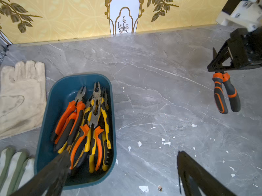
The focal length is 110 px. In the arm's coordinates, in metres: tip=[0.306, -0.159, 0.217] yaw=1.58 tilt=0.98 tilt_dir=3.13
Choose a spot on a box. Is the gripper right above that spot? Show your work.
Box: pixel (43, 136)
Spot straight below the gripper: (120, 158)
Error right in the picture ≈ -0.171 m
Error up in the picture ≈ 0.043 m
Picture right, in the arm's axes = (cos(yaw), sin(yaw)) = (cos(1.58), sin(1.58)) = (-0.009, 1.000)
Picture up, in the arm's axes = (-sin(yaw), cos(yaw)) = (-1.000, -0.009)
Move = error right · picture right + error up · picture up = -0.171 · (-0.009, 1.000) + 0.043 · (-1.000, -0.009) = (-0.041, -0.171) m
New position = tip + move = (0.306, -0.159) + (-0.041, -0.171) = (0.265, -0.330) m
Length of the move = √((-0.041)² + (-0.171)²) = 0.176 m
Lined up (within 0.02 m)? 0.176 ≥ 0.02, so no
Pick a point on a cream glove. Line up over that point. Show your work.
Cream glove: pixel (18, 98)
Spot straight below the gripper: (120, 158)
Error right in the picture ≈ -0.315 m
Error up in the picture ≈ 0.155 m
Picture right, in the arm's axes = (cos(yaw), sin(yaw)) = (cos(1.58), sin(1.58)) = (-0.009, 1.000)
Picture up, in the arm's axes = (-sin(yaw), cos(yaw)) = (-1.000, -0.009)
Move = error right · picture right + error up · picture up = -0.315 · (-0.009, 1.000) + 0.155 · (-1.000, -0.009) = (-0.152, -0.316) m
New position = tip + move = (0.306, -0.159) + (-0.152, -0.316) = (0.154, -0.475) m
Length of the move = √((-0.152)² + (-0.316)²) = 0.351 m
Lined up already (within 0.02 m)? 0.351 ≥ 0.02, so no
